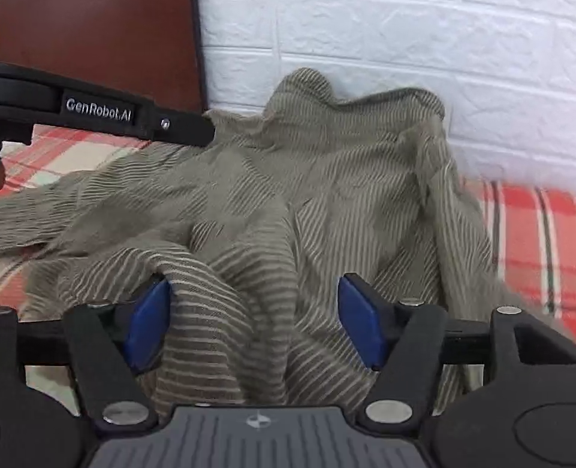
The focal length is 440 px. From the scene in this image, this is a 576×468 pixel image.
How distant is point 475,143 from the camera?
0.46 metres

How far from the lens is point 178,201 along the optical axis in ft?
1.35

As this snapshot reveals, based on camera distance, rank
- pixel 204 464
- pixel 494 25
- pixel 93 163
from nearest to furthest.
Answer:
1. pixel 204 464
2. pixel 494 25
3. pixel 93 163

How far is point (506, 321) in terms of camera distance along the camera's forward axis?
0.09 metres

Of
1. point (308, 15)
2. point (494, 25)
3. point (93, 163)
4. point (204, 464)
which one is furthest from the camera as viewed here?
point (93, 163)

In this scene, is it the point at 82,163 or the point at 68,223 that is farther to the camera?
the point at 82,163

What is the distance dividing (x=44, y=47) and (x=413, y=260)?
23.66 inches

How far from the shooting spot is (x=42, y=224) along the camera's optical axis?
16.30 inches

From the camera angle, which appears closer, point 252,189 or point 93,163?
point 252,189

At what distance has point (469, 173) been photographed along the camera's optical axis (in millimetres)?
483

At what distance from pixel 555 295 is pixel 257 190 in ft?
0.91

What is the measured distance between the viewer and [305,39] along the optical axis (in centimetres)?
45.6

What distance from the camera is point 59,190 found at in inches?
17.94

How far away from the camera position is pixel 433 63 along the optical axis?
42.3 cm

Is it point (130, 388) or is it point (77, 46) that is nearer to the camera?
point (130, 388)

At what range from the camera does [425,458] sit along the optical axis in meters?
0.05

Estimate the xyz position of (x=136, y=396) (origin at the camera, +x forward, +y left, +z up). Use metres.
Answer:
(0.064, 0.023, -0.026)

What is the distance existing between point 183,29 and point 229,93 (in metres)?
0.10

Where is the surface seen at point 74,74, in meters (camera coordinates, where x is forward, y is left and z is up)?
(0.582, 0.314, 0.229)

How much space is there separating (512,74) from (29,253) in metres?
0.51

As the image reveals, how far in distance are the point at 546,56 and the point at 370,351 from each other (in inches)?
16.20

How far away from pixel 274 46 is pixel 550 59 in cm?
30.1

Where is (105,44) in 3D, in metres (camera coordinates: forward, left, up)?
(0.532, 0.243, 0.249)
